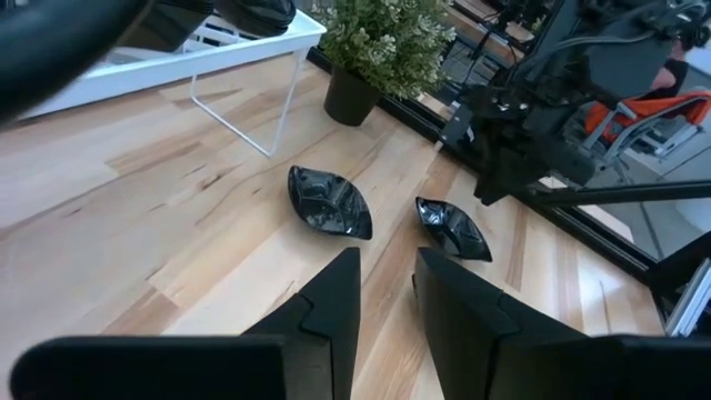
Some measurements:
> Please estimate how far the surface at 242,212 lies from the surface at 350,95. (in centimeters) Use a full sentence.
From the surface at 242,212 to the surface at 350,95 it is 25.0 cm.
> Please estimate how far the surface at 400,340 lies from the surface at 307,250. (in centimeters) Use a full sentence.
From the surface at 400,340 to the surface at 307,250 it is 12.1 cm.
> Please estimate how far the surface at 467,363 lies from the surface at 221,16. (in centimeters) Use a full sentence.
From the surface at 467,363 to the surface at 221,16 it is 28.9 cm.
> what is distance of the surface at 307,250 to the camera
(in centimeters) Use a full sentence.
Measured from the camera, the surface at 307,250 is 35.2 cm away.
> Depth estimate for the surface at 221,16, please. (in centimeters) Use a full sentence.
The camera sees the surface at 221,16 at a depth of 26.7 cm.
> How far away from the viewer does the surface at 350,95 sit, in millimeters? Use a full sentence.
The range from the camera to the surface at 350,95 is 511 mm.
